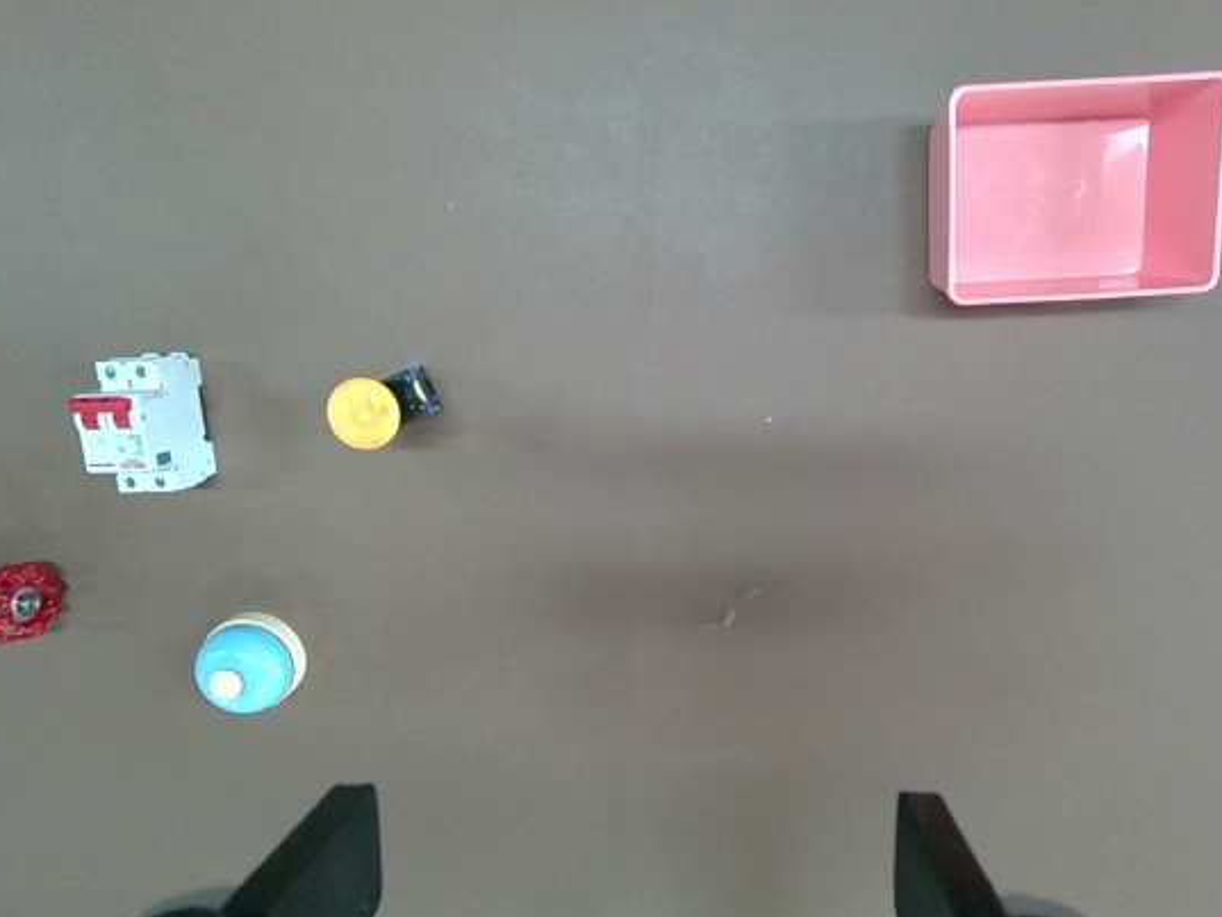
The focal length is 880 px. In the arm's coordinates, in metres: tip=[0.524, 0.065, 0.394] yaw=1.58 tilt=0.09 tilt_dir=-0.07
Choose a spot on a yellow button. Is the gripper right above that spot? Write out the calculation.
Yellow button: pixel (362, 410)
Spot straight below the gripper: (684, 457)
Gap right in the image: about -0.171 m
Gap up in the image: about 0.042 m
Image right, in the arm's axes = (cos(yaw), sin(yaw)) = (cos(1.58), sin(1.58)) = (-0.009, 1.000)
Image up, in the arm's axes = (-sin(yaw), cos(yaw)) = (-1.000, -0.009)
Move = gap right * image right + gap up * image up = -0.171 * (-0.009, 1.000) + 0.042 * (-1.000, -0.009) = (-0.040, -0.171) m
Target = tip + move = (0.524, 0.065) + (-0.040, -0.171) = (0.484, -0.106) m
Distance to move = sqrt((-0.040)^2 + (-0.171)^2) = 0.176 m
Lined up (within 0.02 m)? 0.176 >= 0.02, so no
